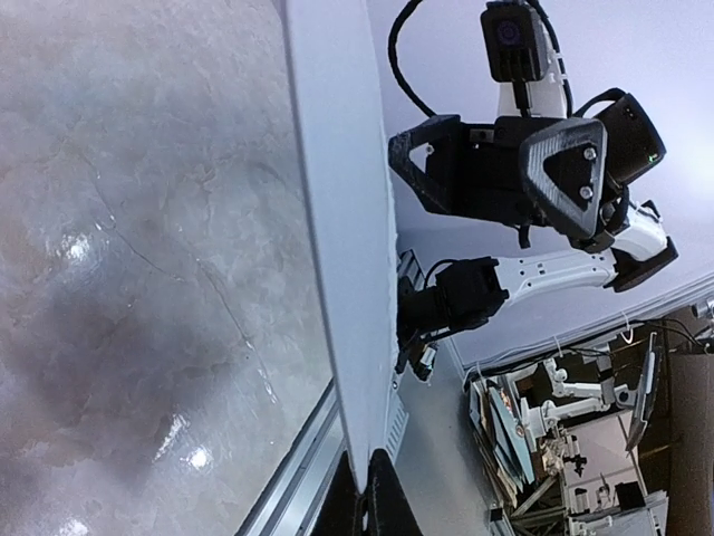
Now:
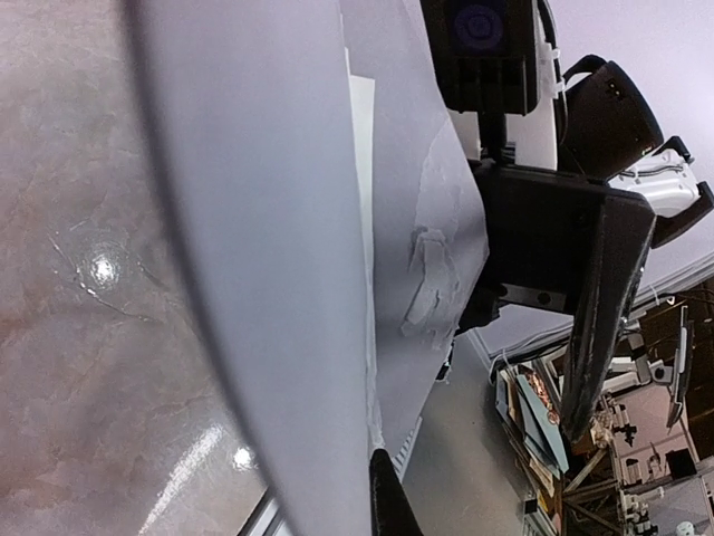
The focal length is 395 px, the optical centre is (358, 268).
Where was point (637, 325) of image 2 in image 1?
[607, 348]
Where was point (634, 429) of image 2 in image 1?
[584, 460]
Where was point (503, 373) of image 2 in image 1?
[476, 385]
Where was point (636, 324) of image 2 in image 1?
[606, 347]
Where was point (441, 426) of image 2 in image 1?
[423, 424]
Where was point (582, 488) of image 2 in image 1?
[530, 514]
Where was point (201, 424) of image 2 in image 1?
[225, 391]
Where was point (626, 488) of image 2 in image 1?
[574, 516]
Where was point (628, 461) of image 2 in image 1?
[577, 491]
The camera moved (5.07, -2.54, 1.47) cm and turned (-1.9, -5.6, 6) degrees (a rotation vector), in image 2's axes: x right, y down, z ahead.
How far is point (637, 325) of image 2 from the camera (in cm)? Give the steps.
In image 1: (607, 348)
Lens distortion: too large to triangulate
Estimated depth: about 62.3 cm
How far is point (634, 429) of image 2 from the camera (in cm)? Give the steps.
In image 1: (584, 460)
Lens distortion: too large to triangulate
Estimated depth: about 319.9 cm
